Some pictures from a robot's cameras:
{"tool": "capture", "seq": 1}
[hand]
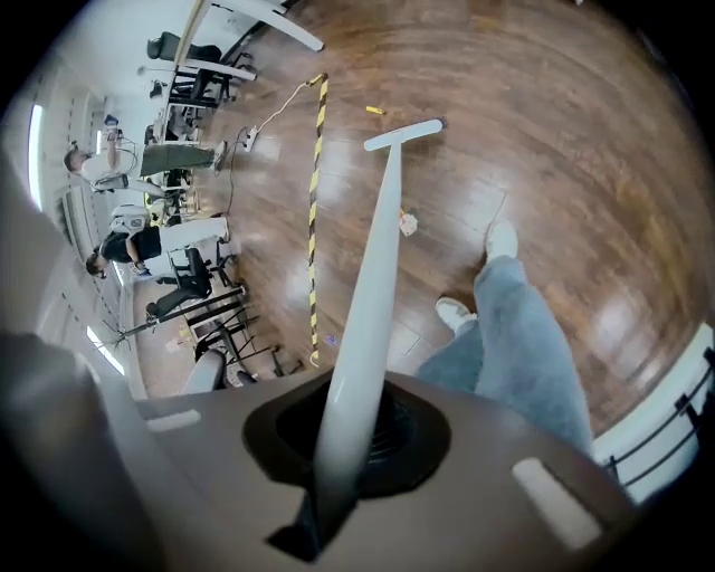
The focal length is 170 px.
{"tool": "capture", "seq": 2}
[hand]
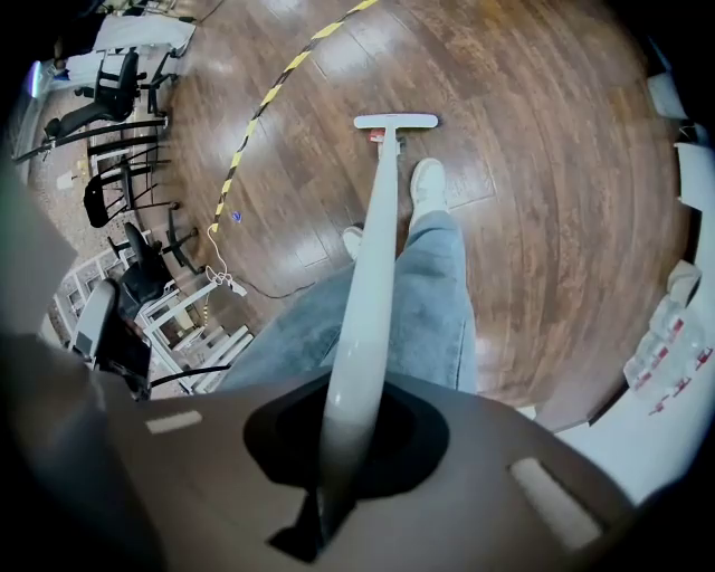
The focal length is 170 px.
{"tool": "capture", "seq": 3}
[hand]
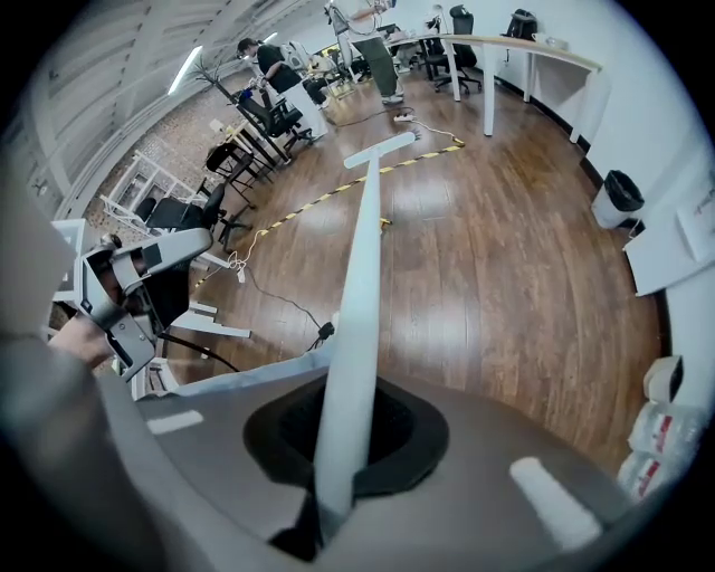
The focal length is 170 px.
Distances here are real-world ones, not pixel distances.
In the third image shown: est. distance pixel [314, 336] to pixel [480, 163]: 1.535 metres
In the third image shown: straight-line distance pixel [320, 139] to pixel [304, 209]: 1.387 metres
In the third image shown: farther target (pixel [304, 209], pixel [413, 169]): Pixel [304, 209]
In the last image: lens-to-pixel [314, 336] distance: 0.917 metres
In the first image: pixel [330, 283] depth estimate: 0.961 metres
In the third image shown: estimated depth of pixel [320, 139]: 1.835 metres
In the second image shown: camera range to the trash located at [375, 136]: 0.440 metres
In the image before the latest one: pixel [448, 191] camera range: 0.458 metres
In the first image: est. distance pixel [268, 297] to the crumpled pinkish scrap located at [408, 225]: 1.365 metres
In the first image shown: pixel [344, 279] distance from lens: 0.891 metres
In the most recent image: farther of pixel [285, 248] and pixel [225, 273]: Pixel [225, 273]
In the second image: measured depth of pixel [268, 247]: 0.840 metres
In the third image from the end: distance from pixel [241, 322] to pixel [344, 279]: 2.157 metres
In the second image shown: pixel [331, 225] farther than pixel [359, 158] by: 0.162 metres
